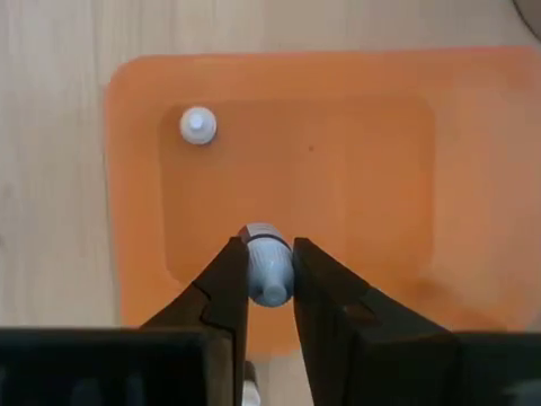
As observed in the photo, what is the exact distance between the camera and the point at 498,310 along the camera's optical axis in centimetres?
24.9

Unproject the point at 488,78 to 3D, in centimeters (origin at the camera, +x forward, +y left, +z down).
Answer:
(22.8, -12.9, -7.4)

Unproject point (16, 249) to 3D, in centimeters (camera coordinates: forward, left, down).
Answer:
(19.7, 14.7, 2.7)

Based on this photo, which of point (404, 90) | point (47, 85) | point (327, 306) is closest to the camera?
point (327, 306)

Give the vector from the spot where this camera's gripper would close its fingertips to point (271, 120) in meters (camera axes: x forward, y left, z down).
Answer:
(0.101, 0.000, -0.066)

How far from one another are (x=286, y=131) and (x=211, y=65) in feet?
0.185

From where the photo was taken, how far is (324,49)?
21.1 cm

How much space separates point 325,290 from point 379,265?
6.58 inches

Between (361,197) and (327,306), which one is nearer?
(327,306)

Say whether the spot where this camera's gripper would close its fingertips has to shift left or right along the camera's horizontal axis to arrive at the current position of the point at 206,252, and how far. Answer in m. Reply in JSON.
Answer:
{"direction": "left", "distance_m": 0.038}

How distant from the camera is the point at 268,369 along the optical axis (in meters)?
0.230

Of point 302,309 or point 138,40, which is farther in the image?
point 138,40

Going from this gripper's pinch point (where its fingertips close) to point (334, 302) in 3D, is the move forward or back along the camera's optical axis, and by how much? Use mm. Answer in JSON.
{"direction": "back", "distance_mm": 39}

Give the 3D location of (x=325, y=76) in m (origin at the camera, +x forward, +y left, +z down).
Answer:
(0.213, -0.031, -0.073)

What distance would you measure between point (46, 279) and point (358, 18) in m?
0.235

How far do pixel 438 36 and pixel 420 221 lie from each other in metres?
0.109

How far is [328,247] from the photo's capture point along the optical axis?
0.741ft

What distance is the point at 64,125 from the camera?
19.4 centimetres

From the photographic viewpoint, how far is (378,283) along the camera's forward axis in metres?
0.234

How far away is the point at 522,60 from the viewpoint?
0.755 feet

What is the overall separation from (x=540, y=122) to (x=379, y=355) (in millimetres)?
245

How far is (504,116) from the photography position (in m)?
0.233

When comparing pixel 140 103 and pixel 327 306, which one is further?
pixel 140 103

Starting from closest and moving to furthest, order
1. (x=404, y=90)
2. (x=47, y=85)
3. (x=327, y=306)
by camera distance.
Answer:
(x=327, y=306) < (x=47, y=85) < (x=404, y=90)

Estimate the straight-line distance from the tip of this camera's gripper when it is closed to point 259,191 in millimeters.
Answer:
109

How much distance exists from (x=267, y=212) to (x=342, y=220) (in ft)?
0.149

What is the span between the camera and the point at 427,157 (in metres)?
0.228
